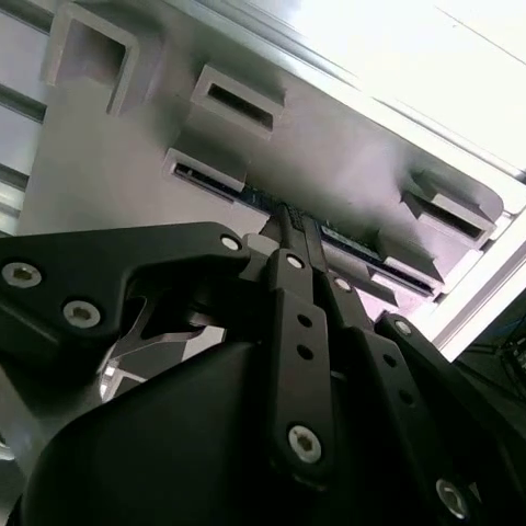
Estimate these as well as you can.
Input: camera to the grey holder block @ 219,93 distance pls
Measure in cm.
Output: 17.5 cm
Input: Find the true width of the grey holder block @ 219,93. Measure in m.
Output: 0.014 m
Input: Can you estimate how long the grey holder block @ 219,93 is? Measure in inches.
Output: 1.4 in
